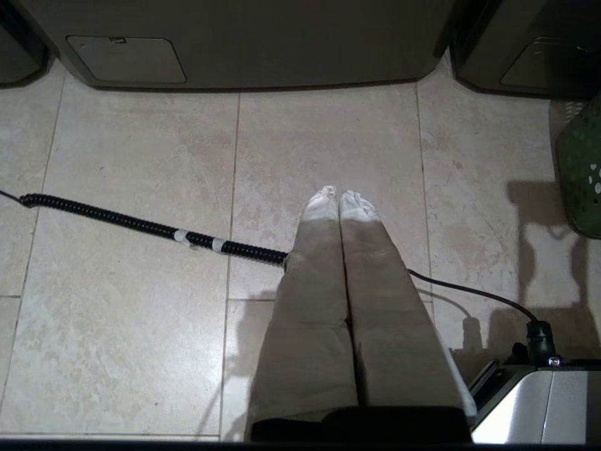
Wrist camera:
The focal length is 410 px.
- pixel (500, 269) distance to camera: 68 cm
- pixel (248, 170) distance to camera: 72 cm
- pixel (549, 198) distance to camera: 71 cm
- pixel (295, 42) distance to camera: 64 cm
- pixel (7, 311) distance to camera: 66 cm
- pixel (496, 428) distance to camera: 39 cm
